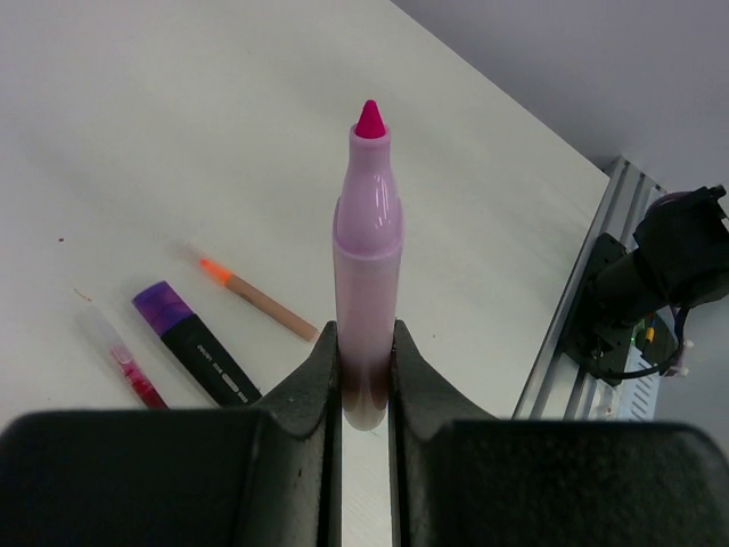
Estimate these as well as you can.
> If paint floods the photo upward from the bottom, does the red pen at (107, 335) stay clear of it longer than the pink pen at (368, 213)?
no
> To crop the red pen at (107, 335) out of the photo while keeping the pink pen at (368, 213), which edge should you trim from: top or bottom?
bottom
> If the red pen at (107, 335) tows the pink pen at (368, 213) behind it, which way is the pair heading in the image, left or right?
left
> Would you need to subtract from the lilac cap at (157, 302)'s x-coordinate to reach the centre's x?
no
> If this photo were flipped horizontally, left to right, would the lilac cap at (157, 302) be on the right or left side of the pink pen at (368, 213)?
right
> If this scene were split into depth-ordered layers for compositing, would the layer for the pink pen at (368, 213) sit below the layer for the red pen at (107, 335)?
no
